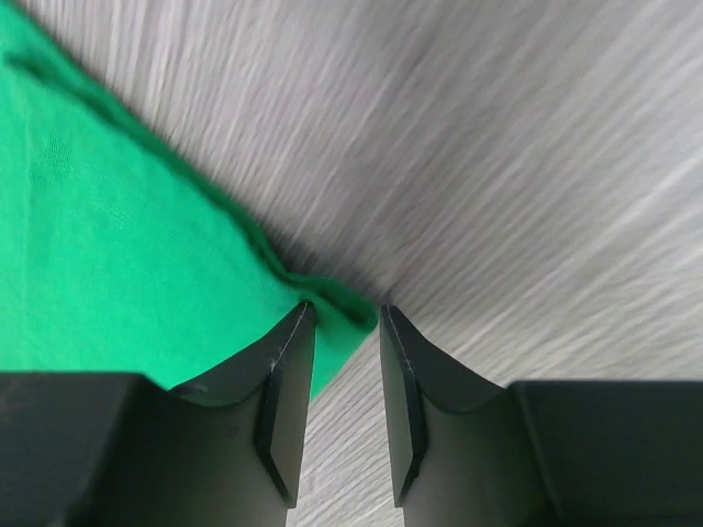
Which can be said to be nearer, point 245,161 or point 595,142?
point 595,142

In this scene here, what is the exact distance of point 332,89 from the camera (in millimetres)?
120

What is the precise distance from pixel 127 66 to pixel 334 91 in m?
0.074

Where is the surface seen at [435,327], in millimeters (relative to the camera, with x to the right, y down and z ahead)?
(28, 22, 147)

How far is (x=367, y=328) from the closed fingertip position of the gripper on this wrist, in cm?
1.1

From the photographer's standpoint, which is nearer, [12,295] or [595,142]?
[595,142]

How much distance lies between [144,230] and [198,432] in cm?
14.9

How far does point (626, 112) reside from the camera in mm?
97

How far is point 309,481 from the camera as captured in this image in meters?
0.229

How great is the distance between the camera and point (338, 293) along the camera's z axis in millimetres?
153

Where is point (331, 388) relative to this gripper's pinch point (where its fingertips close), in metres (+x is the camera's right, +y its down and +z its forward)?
(-0.007, 0.036, 0.035)

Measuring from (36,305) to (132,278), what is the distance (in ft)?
0.287

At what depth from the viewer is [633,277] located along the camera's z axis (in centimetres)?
11.5

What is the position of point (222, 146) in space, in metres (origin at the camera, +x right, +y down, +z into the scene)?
(-0.044, -0.039, 0.143)

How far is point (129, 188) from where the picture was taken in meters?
0.167

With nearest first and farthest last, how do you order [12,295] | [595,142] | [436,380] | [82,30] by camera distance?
[436,380] < [595,142] < [82,30] < [12,295]

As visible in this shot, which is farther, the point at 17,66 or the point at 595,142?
the point at 17,66

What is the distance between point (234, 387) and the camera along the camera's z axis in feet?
0.249

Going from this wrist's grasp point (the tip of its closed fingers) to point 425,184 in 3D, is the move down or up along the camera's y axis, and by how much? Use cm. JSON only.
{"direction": "up", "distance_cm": 4.0}

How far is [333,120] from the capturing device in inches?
4.89

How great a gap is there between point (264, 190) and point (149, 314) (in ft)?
0.333

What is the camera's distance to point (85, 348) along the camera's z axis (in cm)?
24.1

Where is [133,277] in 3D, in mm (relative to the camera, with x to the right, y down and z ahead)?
(-100, 6, 195)

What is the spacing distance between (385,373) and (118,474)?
104mm

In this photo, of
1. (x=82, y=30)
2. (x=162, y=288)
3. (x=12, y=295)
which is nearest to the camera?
(x=82, y=30)

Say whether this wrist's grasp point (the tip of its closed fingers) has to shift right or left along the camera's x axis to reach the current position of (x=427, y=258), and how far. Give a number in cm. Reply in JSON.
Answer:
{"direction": "right", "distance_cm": 2.6}

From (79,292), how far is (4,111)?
0.090 m
